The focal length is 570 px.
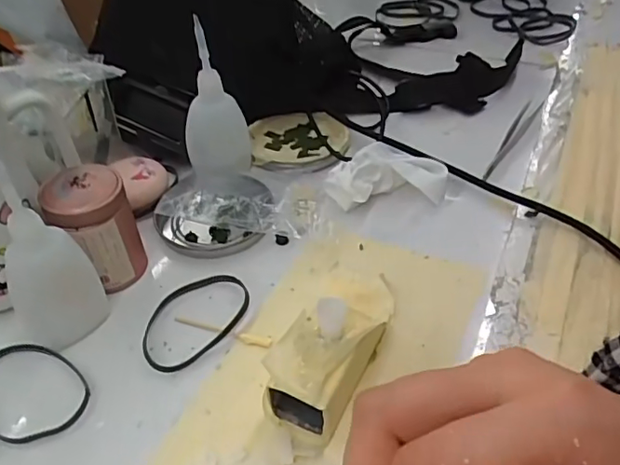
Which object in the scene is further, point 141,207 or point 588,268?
point 141,207

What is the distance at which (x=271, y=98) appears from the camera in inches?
18.30

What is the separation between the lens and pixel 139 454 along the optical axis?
10.47 inches

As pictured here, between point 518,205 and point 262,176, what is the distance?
0.585ft

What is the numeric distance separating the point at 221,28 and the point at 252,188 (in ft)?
0.418

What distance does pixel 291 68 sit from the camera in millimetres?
454

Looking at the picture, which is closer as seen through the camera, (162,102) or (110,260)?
(110,260)

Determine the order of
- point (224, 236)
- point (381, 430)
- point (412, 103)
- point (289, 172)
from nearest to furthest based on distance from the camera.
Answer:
point (381, 430) → point (224, 236) → point (289, 172) → point (412, 103)

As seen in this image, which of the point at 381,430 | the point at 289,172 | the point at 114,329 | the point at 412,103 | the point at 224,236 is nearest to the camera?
the point at 381,430

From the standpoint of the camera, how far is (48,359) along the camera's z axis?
305 millimetres

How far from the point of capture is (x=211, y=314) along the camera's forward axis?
1.071 ft

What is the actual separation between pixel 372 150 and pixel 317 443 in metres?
0.219

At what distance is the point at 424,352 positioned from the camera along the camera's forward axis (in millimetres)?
303

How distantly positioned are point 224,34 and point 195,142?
89 mm

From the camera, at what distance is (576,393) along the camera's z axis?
14.5cm

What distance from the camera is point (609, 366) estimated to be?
0.760ft

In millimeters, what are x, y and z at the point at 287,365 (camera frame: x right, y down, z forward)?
(-10, 60, 256)

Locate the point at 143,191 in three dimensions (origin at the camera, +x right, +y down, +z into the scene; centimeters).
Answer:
(-11.4, -2.8, 38.9)

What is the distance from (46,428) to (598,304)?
29.9cm

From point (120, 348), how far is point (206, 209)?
10.6 cm

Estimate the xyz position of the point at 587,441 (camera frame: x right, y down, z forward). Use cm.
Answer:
(6.7, 5.0, 13.7)

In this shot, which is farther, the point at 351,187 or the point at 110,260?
the point at 351,187

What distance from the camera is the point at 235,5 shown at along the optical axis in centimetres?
42.3
